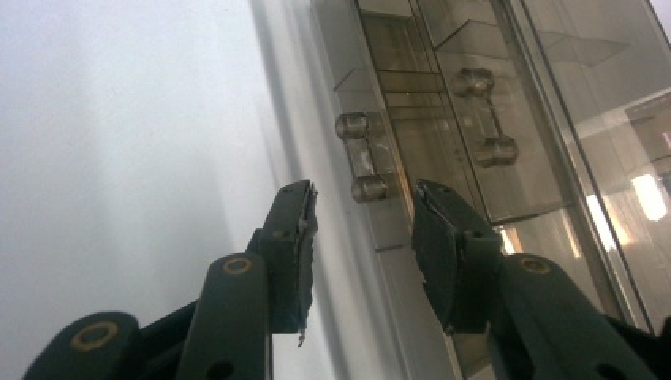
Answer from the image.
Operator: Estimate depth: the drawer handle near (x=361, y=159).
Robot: about 13.3 centimetres
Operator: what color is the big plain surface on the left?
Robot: It's a pale bluish white.
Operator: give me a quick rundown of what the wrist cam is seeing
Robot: The view is tilted, with two dark gripper fingers reaching in from the bottom. Behind them is a clear, see-through cabinet or case with a pair of metal-ended handles. The left side is mostly a plain pale surface.
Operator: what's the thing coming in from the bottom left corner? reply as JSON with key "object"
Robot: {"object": "gripper finger"}
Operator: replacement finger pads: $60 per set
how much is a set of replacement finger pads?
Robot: A set costs $60.
